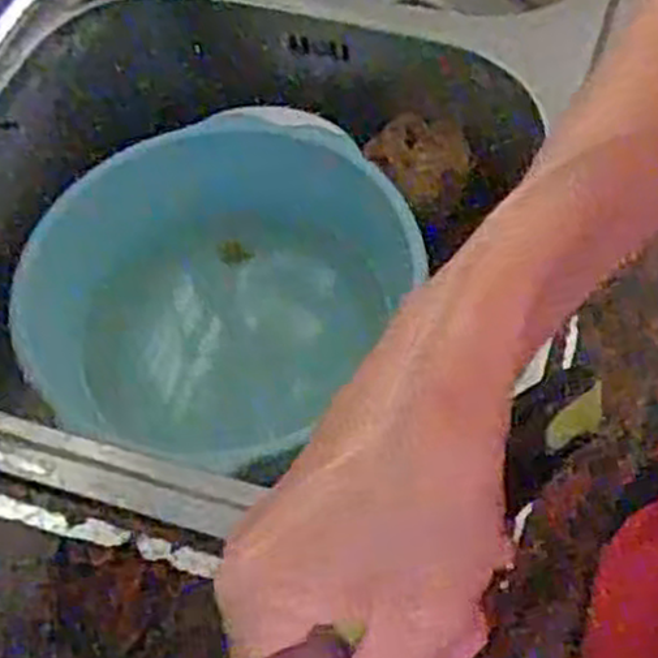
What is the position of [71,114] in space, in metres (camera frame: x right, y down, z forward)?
(-0.172, -0.145, 0.699)

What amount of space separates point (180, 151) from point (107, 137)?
50 mm

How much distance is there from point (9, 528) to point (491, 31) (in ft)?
1.410

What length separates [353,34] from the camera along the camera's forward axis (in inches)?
27.66

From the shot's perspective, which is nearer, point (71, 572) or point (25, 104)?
point (71, 572)

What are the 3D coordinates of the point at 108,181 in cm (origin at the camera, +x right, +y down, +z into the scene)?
(-15.2, -10.3, 72.2)

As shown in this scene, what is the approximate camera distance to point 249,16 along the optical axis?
720 millimetres

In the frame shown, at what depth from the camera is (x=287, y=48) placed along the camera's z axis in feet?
2.354

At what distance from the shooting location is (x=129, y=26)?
2.369ft

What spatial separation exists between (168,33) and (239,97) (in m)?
0.065

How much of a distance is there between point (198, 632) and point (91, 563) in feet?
0.207

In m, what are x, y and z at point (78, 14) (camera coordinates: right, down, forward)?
(-0.170, -0.215, 0.709)

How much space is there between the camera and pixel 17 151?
26.70 inches

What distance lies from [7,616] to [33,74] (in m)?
0.366

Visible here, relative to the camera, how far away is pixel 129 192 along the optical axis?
2.406 ft

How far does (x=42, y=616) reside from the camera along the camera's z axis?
1.569ft

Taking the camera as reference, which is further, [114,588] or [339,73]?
[339,73]

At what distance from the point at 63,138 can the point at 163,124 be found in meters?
0.076

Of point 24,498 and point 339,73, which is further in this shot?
point 339,73

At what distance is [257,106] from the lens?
0.737 m

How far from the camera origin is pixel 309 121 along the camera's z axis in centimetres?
73.9
